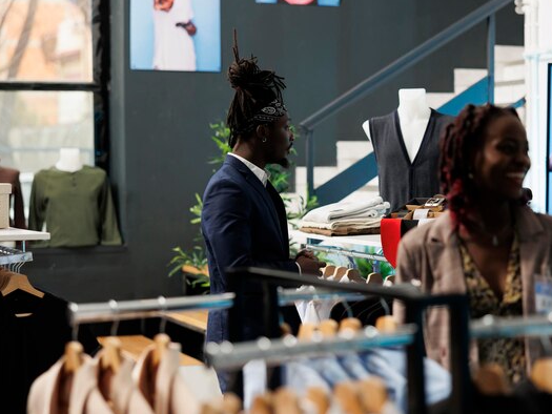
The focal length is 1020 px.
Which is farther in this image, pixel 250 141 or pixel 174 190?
pixel 174 190

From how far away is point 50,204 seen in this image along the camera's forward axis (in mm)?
7342

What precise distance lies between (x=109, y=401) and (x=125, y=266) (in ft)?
18.3

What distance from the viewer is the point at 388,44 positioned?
8.22 metres

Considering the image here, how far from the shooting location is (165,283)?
768cm

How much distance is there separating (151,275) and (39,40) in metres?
1.94

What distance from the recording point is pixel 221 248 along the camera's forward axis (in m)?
3.00

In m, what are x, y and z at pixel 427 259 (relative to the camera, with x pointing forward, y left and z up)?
(2.21, -0.33, -0.11)

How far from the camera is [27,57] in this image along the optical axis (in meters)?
7.58

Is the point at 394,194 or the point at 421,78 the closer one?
the point at 394,194

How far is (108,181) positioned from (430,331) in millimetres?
5645

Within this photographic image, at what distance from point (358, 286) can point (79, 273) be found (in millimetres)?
5824

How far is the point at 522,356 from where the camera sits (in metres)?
2.13

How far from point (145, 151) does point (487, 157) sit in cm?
565

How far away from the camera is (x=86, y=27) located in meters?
7.70

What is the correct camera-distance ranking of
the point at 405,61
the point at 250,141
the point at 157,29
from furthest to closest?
the point at 157,29, the point at 405,61, the point at 250,141

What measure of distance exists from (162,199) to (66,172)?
0.74 m

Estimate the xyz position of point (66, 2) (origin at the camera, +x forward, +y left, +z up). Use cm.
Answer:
(762, 156, 152)

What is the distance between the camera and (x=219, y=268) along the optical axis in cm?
306

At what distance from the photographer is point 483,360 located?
2112 mm

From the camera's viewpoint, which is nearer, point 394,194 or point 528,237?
point 528,237

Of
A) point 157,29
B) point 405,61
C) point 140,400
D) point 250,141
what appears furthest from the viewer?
point 157,29

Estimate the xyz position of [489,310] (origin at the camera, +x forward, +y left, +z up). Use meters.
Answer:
(2.15, -0.45, -0.22)
